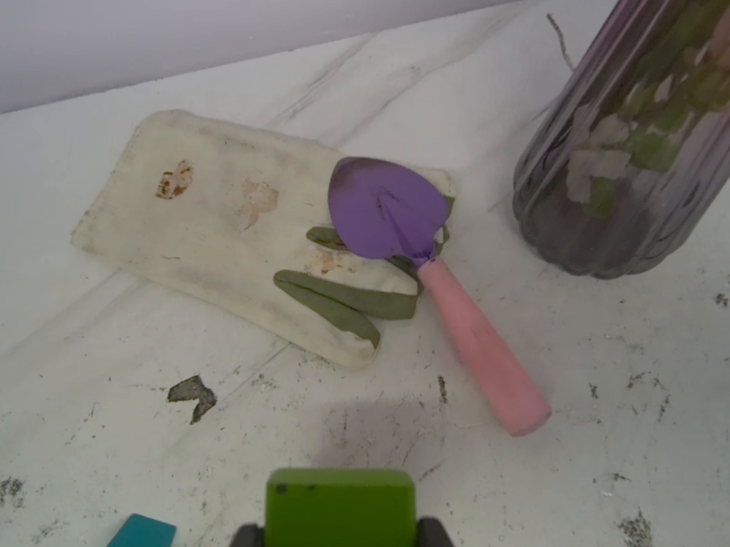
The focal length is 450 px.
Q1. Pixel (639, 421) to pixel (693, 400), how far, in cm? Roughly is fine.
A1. 3cm

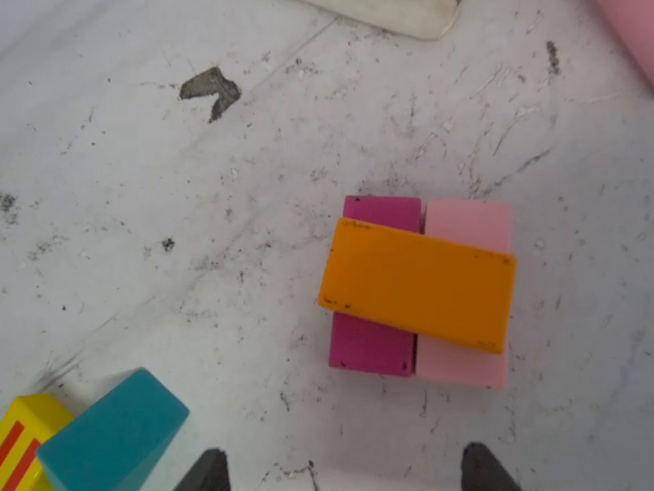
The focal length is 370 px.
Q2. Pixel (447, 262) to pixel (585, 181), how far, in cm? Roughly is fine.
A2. 7cm

